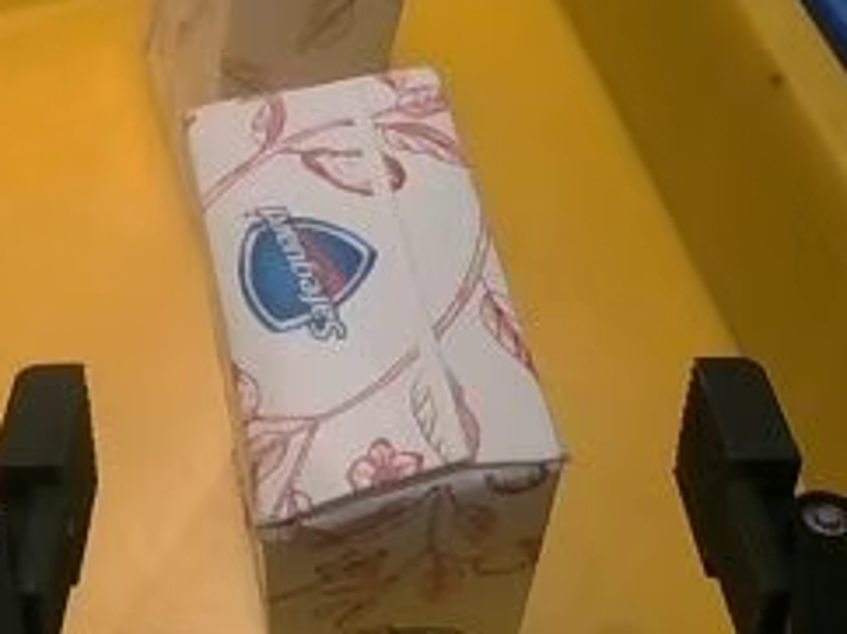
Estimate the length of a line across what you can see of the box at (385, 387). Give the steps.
Real size ≈ 3.3 cm
Endpoints: (236, 415), (529, 362)
Apparent size = √((529 - 236)² + (415 - 362)²) = 298 px
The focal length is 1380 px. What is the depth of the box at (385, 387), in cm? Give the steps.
Distance from the camera = focal length · real size / apparent size = 1380 · 3.3 / 298 = 15.3 cm
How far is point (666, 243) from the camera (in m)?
0.284
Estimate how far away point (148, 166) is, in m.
0.302
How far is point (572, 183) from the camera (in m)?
0.294
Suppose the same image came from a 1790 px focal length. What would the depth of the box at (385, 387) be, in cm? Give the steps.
Distance from the camera = focal length · real size / apparent size = 1790 · 3.3 / 298 = 19.8 cm
